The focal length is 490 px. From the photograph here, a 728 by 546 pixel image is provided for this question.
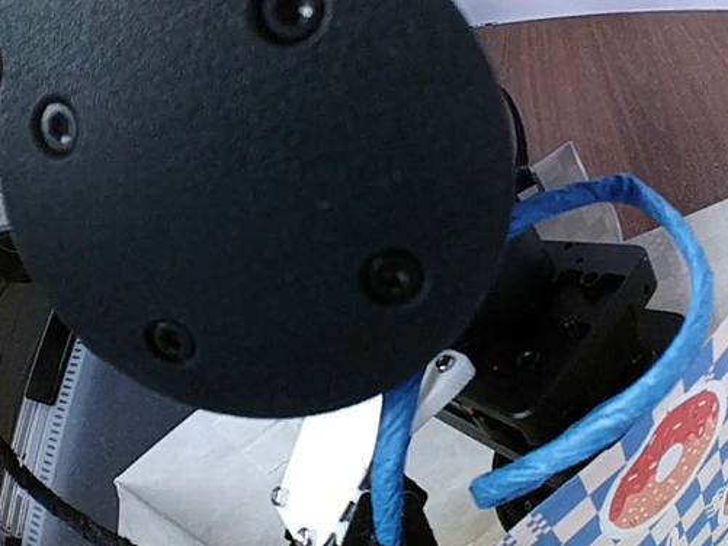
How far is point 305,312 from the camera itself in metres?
0.05

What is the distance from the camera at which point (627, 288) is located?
0.400 ft

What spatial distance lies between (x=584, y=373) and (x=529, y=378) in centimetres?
1.4

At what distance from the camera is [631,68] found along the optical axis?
1.733 ft

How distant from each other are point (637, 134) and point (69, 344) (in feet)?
2.57

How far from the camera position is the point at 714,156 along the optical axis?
43.3 cm

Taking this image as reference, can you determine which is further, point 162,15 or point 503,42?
point 503,42

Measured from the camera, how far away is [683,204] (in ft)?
1.39

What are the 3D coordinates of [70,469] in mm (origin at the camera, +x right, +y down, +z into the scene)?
(-371, 251, 516)

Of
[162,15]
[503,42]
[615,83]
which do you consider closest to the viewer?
[162,15]

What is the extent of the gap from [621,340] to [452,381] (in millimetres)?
48

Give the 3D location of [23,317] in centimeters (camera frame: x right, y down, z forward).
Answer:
(-59.1, 8.3, 71.7)

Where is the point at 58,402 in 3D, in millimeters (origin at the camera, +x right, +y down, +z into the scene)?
(-419, 182, 575)

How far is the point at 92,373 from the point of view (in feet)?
1.90

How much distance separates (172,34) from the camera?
38 millimetres

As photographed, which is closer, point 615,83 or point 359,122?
point 359,122

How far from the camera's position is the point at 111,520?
46.4cm

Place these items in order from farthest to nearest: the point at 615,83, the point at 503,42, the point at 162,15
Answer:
the point at 503,42 > the point at 615,83 > the point at 162,15

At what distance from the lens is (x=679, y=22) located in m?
0.54

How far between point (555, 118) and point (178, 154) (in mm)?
568

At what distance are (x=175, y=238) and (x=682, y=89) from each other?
2.099 feet

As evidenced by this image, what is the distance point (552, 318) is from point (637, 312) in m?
0.03

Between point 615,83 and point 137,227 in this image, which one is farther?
point 615,83
